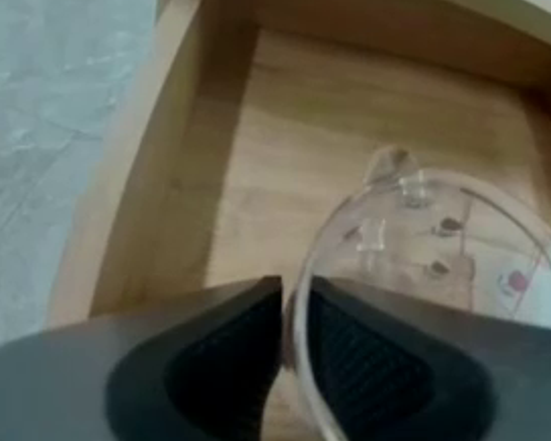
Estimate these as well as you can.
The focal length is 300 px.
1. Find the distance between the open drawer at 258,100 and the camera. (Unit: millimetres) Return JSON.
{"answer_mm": 182}
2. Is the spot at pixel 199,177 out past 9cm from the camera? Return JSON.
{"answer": true}
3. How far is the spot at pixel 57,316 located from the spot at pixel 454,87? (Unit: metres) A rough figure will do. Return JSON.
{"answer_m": 0.29}
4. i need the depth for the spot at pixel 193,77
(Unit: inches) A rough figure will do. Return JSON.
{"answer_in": 6}
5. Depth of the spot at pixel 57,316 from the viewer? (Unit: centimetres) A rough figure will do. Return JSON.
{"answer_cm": 10}
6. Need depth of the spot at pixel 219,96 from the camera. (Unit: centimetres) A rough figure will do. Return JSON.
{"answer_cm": 18}
